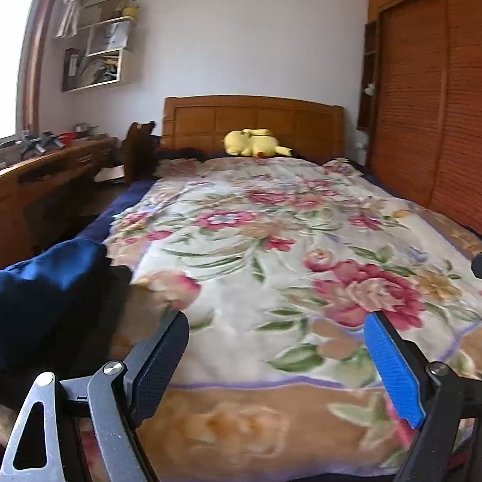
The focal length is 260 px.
Which would the camera see as farther away: the wooden wardrobe or the yellow plush toy? the yellow plush toy
How much distance lies between the yellow plush toy @ (259, 143) and the floral blanket @ (276, 255), point to point in m? about 1.25m
Determine the length of the yellow plush toy. Answer in m. about 0.37m
